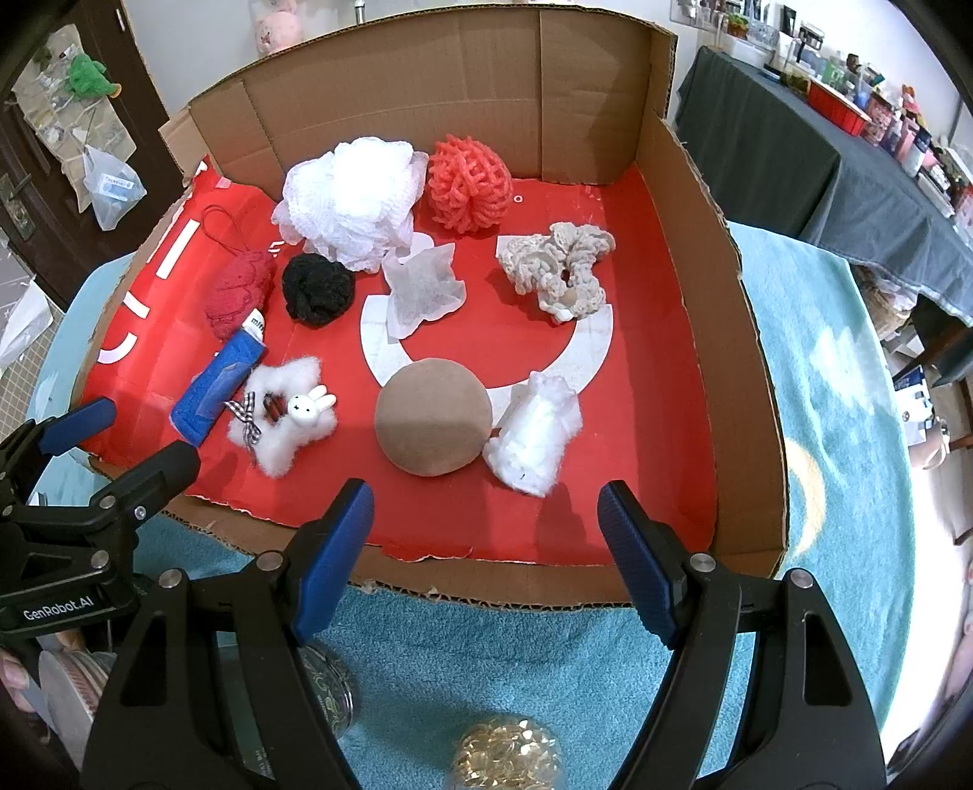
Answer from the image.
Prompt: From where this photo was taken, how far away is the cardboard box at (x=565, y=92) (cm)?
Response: Approx. 18.1 cm

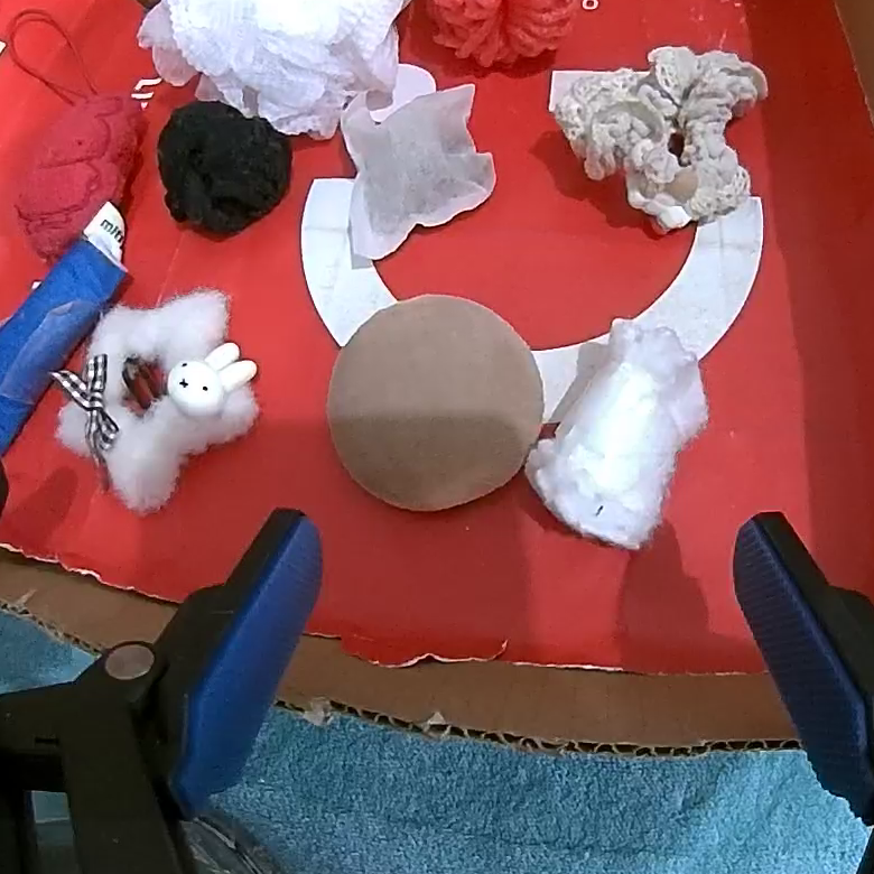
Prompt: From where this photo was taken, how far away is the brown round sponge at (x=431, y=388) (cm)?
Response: Approx. 16.5 cm

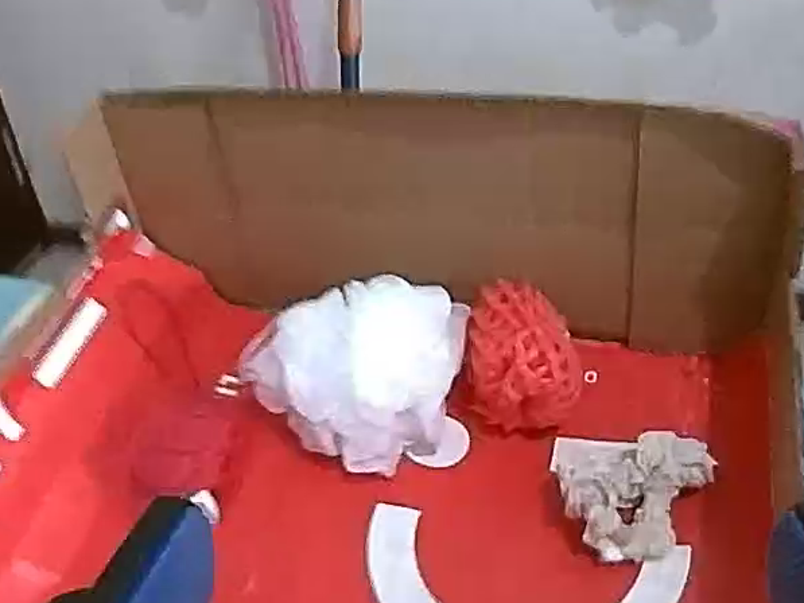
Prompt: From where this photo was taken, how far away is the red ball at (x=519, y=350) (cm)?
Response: Approx. 35.7 cm

